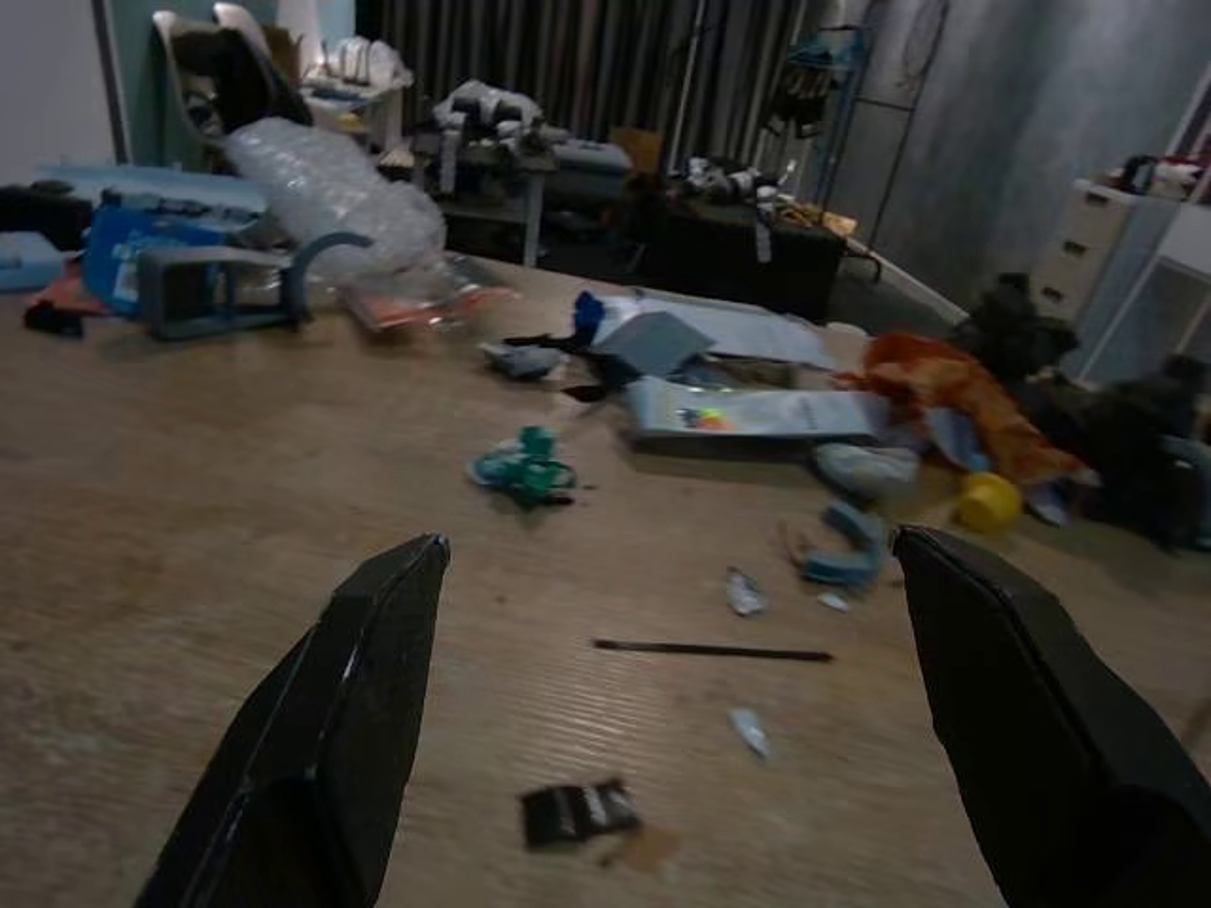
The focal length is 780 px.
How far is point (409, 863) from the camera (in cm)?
21.3
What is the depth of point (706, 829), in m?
0.235
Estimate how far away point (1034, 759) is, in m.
0.075
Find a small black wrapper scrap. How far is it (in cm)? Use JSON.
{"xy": [581, 808], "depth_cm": 23.6}
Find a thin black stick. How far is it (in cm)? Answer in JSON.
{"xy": [712, 649], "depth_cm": 30.7}
